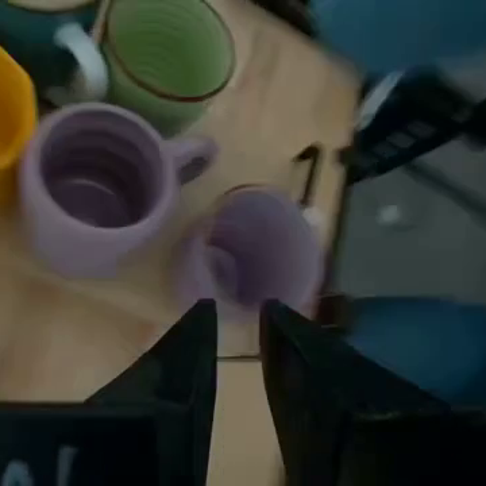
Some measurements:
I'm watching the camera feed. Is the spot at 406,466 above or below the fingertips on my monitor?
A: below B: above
A
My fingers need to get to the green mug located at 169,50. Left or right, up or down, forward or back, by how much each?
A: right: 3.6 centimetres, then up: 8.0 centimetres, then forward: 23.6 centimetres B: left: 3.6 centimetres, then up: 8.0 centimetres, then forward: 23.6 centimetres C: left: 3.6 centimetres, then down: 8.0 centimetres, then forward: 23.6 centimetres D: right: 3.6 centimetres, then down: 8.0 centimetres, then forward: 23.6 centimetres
B
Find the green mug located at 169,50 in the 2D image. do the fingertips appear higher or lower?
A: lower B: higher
A
